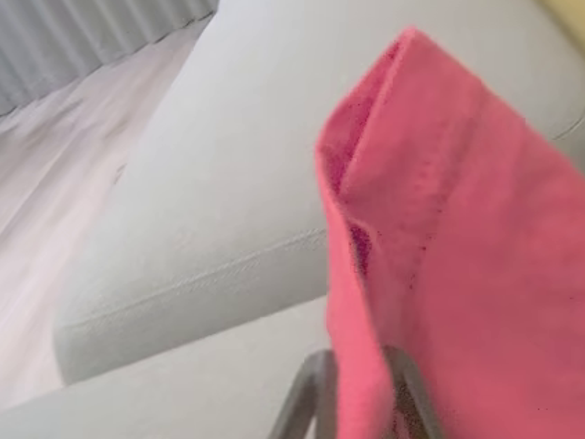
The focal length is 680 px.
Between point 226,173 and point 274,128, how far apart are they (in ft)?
0.227

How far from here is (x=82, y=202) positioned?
2105mm

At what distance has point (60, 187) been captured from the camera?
7.664 feet

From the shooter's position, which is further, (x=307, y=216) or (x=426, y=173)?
(x=307, y=216)

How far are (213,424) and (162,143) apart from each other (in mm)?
544

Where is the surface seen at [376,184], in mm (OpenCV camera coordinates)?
(15, -6, 119)

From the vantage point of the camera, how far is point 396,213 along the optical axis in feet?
0.389

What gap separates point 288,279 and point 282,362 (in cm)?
20.5

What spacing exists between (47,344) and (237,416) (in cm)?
119.9

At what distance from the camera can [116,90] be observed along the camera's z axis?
325.8 centimetres

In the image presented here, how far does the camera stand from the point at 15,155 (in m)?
3.078

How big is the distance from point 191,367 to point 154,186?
1.179 feet

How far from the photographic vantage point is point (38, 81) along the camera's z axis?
13.245ft

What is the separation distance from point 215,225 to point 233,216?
19 millimetres

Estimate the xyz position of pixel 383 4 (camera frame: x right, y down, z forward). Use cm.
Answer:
(11.6, -26.5, 89.0)

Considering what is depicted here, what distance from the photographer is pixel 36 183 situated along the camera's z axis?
2.553 metres

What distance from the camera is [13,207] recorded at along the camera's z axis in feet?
8.001

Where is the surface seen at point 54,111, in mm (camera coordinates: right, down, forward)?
(-1153, -512, 3529)

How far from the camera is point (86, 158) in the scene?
2.487 m
